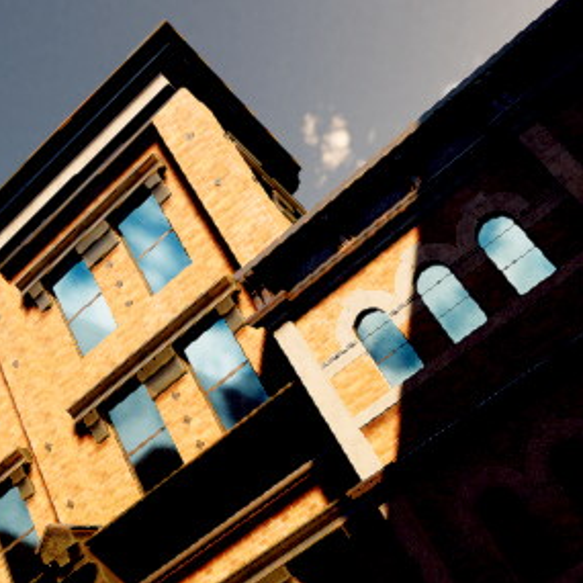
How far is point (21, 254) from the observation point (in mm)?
13099

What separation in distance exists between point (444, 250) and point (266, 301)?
8.19ft

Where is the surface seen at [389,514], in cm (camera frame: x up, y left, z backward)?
(-271, -119, -767)

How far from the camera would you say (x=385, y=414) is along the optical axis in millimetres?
8244

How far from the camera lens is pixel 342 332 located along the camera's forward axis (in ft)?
29.0

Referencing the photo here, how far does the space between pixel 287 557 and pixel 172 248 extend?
5689mm

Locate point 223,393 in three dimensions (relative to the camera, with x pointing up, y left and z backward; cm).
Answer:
(-166, 109, -1033)

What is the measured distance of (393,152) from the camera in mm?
8956

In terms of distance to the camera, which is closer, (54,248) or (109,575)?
(109,575)

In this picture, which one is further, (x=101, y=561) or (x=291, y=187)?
(x=291, y=187)

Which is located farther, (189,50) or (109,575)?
(189,50)

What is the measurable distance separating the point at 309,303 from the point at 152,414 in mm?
3625

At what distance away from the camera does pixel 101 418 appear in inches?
435

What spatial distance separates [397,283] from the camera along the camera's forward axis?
8.70 metres

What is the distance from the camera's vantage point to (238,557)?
9249mm

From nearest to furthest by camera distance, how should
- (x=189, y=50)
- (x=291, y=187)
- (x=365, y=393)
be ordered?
(x=365, y=393) → (x=189, y=50) → (x=291, y=187)

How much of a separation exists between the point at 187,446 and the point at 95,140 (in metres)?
6.15

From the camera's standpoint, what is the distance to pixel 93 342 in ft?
39.0

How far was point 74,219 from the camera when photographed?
12.8 m

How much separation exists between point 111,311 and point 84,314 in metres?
0.75

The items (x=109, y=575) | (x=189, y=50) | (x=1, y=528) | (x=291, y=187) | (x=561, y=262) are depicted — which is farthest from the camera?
(x=291, y=187)

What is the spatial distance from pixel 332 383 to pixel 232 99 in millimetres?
7707

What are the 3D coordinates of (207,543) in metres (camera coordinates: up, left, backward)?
(-3.76, 1.26, -9.38)
